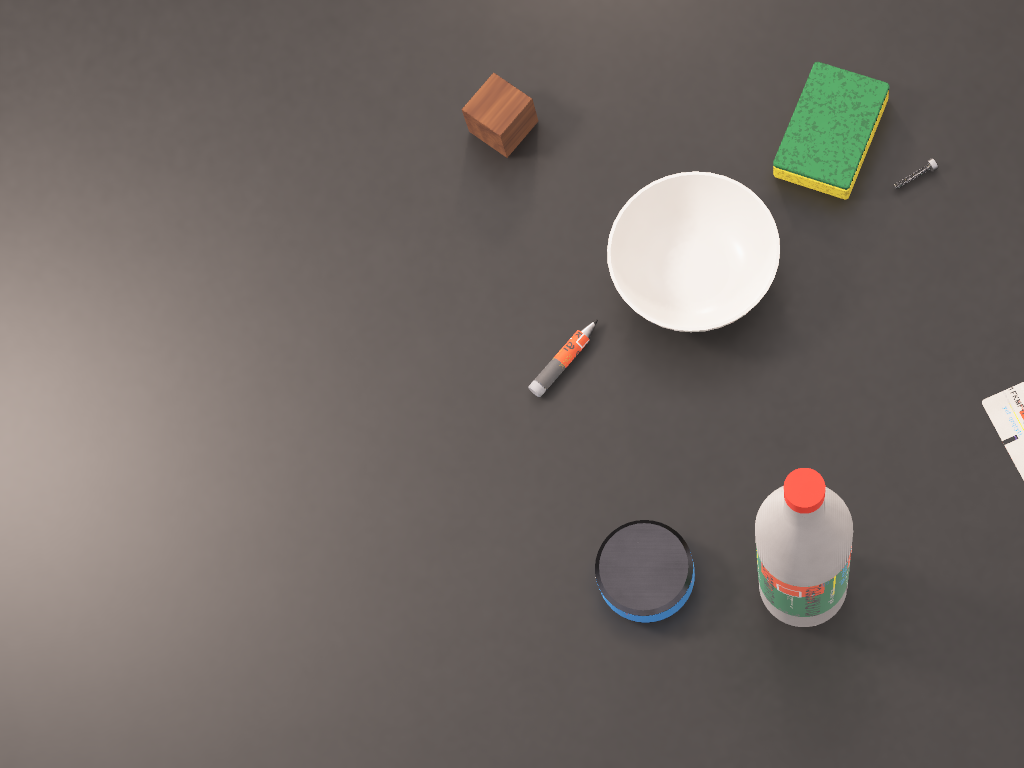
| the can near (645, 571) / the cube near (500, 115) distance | 0.46 m |
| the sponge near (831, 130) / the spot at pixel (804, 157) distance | 0.04 m |
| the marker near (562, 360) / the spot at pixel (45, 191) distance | 0.55 m |
